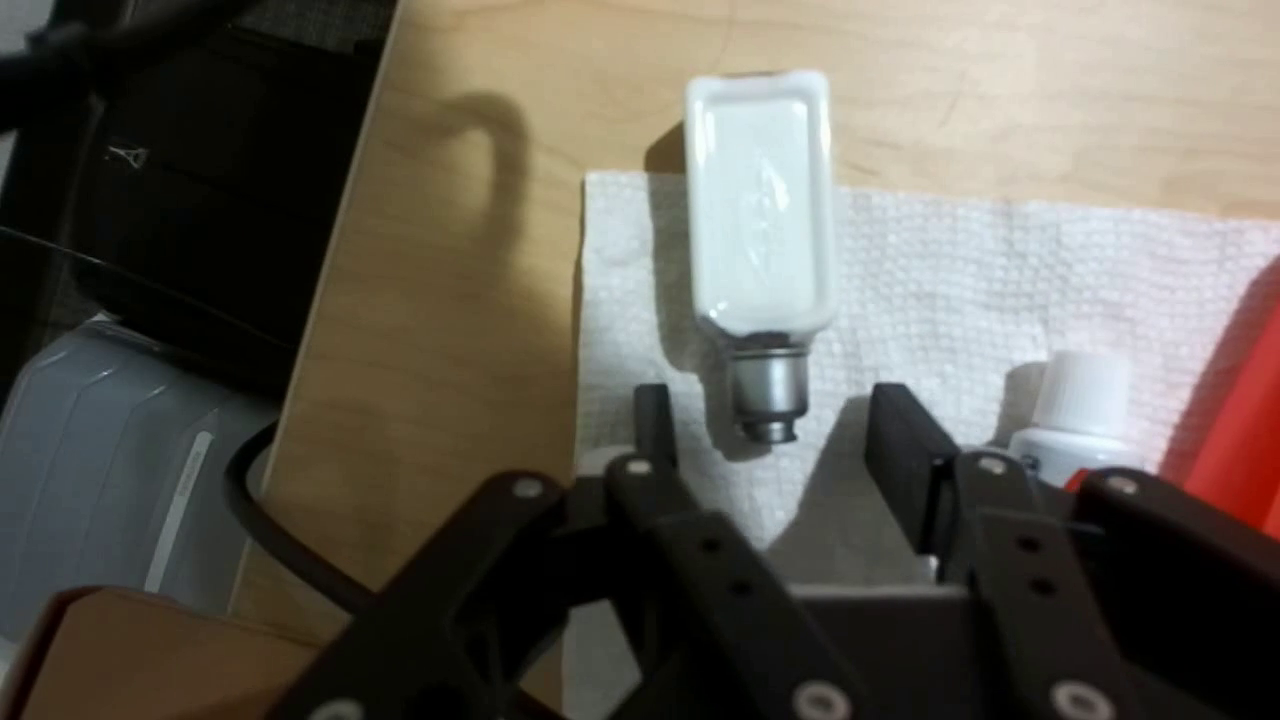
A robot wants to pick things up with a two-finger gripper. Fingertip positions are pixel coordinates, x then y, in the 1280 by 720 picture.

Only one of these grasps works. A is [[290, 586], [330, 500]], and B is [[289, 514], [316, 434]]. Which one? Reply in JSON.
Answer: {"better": "A", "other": "finger_hits_object"}

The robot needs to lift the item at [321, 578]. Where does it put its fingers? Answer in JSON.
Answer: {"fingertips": [[287, 597], [332, 490]]}

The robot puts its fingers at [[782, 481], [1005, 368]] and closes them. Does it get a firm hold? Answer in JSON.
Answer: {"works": false, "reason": "slips"}

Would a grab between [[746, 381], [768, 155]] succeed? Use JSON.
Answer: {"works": false, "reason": "too_narrow"}

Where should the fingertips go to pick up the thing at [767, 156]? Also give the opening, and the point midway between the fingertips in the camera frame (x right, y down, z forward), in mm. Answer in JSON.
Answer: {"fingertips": [[644, 276], [872, 259]], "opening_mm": 53, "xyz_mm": [26, -22, 172]}

